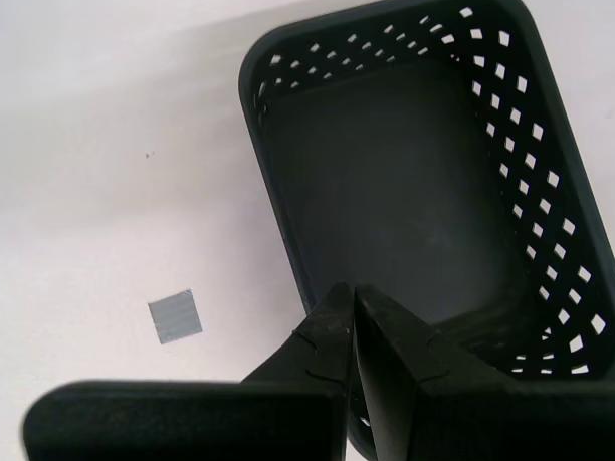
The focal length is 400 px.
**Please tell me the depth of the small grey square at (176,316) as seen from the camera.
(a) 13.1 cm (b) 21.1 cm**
b

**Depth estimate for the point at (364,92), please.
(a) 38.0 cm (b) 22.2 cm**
b

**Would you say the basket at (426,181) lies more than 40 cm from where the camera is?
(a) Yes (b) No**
b

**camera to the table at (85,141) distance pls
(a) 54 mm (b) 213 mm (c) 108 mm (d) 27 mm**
b

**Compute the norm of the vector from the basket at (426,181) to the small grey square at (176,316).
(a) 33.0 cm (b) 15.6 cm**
b

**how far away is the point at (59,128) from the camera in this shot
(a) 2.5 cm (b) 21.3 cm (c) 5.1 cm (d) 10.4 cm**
b

